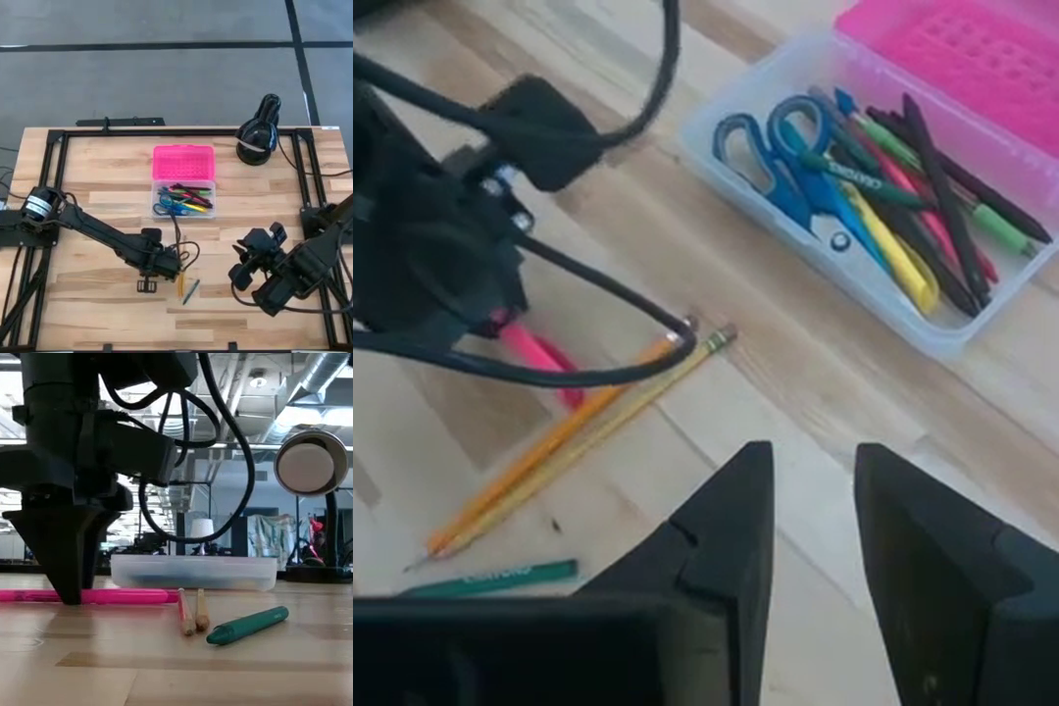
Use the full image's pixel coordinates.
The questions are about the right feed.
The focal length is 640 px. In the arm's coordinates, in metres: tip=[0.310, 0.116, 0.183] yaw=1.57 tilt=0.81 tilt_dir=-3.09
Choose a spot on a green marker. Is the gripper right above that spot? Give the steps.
Green marker: pixel (488, 581)
Where the gripper would land: (800, 590)
Offset right in the picture ≈ -0.148 m
Offset up in the picture ≈ 0.004 m
Picture right, in the arm's axes = (cos(yaw), sin(yaw)) = (cos(1.57), sin(1.57)) = (0.001, 1.000)
Picture up, in the arm's axes = (-sin(yaw), cos(yaw)) = (-1.000, 0.001)
Move = offset right × picture right + offset up × picture up = -0.148 × (0.001, 1.000) + 0.004 × (-1.000, 0.001) = (-0.004, -0.148) m
New position = tip + move = (0.310, 0.116) + (-0.004, -0.148) = (0.306, -0.032) m
Distance to move = √((-0.004)² + (-0.148)²) = 0.148 m
Lined up (within 0.02 m)? 0.148 ≥ 0.02, so no
